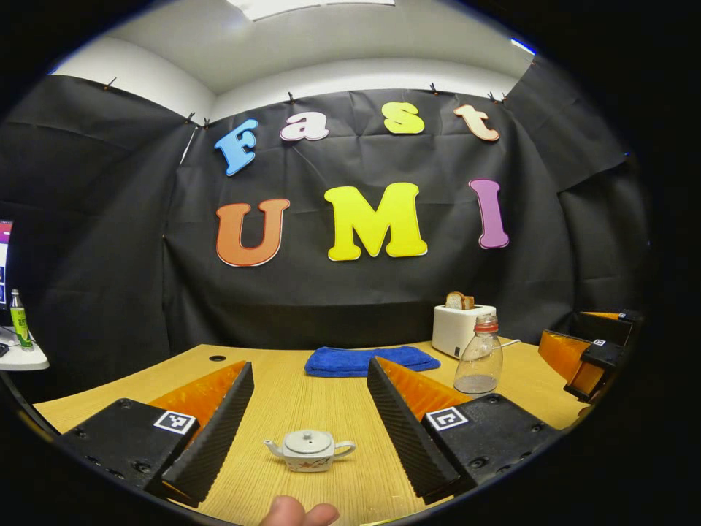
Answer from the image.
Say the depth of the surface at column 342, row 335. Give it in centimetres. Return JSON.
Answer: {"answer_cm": 68.9}
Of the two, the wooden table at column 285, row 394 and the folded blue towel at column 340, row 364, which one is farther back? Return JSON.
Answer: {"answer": "folded blue towel"}
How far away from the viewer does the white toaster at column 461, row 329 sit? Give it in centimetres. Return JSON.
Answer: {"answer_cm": 52.2}
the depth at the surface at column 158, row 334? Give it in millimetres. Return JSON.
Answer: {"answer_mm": 579}
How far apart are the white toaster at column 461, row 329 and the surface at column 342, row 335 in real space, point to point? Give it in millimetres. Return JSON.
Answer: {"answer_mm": 357}
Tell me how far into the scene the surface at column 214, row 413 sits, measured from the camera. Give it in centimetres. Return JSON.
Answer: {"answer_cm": 6.9}
